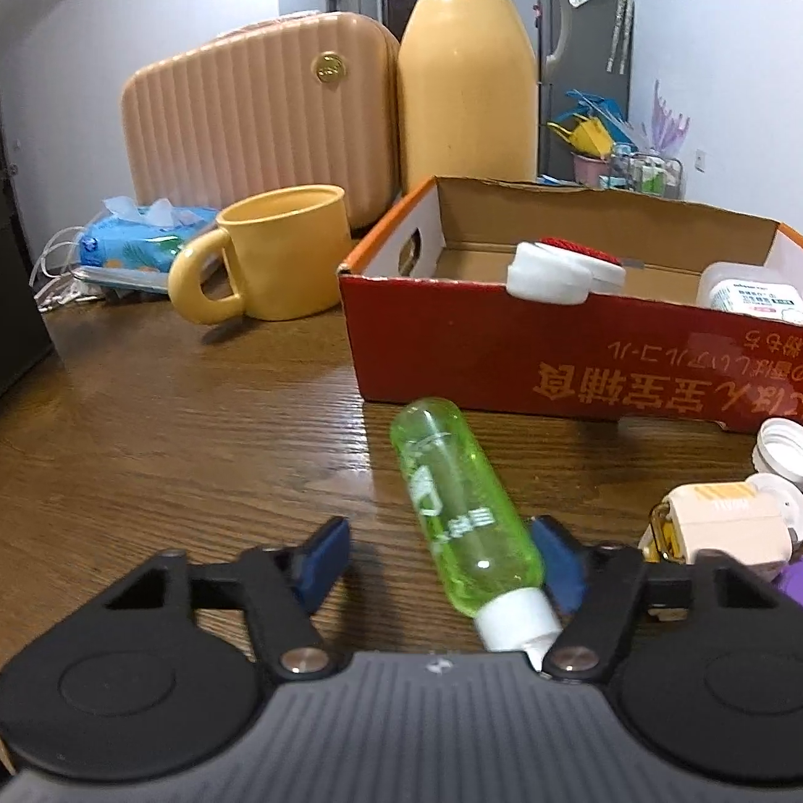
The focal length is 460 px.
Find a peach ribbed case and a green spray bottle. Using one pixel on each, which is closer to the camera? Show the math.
Peach ribbed case: at (235, 118), depth ~ 34.7 cm
Green spray bottle: at (490, 564), depth ~ 12.2 cm
Comparison: 12.2 < 34.7
Closer: green spray bottle
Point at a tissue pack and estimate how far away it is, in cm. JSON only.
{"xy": [112, 241], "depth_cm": 31.5}
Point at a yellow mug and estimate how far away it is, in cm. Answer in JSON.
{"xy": [283, 243], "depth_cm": 27.1}
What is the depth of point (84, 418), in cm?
23.2
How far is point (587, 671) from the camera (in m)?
0.06
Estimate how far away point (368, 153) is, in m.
0.38
